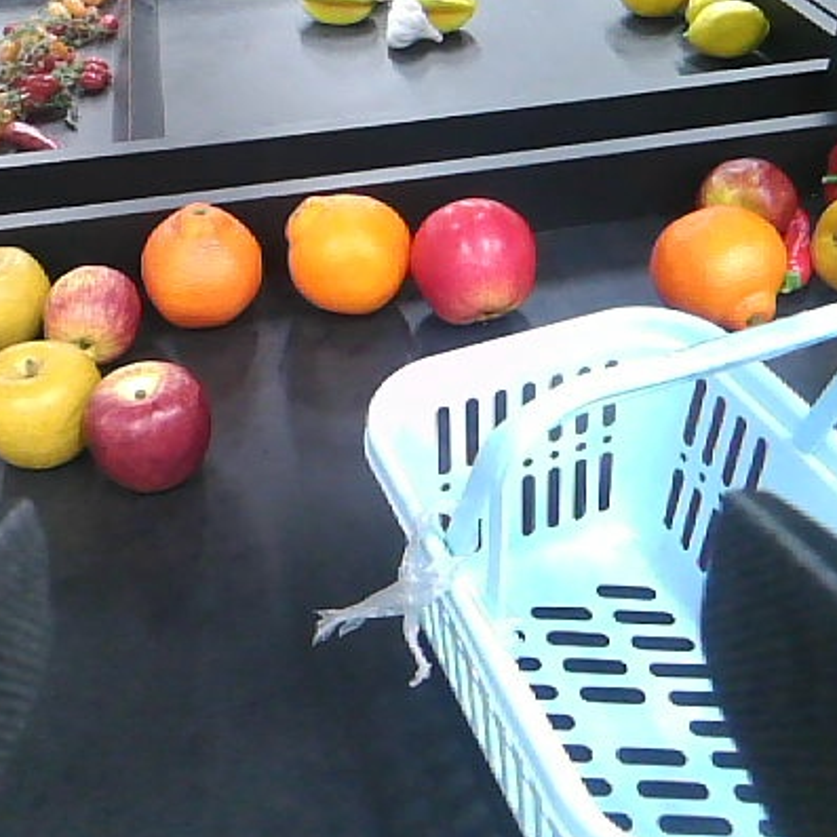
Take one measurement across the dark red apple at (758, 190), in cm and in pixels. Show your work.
Physical size ≈ 7.3 cm
Opposite edges: (708, 174), (798, 204)
Apparent size = √((798 − 708)² + (204 − 174)²) = 95 px
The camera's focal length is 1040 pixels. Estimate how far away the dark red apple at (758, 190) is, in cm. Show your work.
Distance from the camera = focal length × physical size ÷ apparent size = 1040 × 7.3 ÷ 95 = 79.9 cm
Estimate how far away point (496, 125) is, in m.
0.947
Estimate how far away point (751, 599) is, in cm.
10.8
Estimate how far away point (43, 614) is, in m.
0.117
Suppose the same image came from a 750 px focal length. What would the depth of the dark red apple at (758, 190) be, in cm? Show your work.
Distance from the camera = focal length × physical size ÷ apparent size = 750 × 7.3 ÷ 95 = 57.6 cm
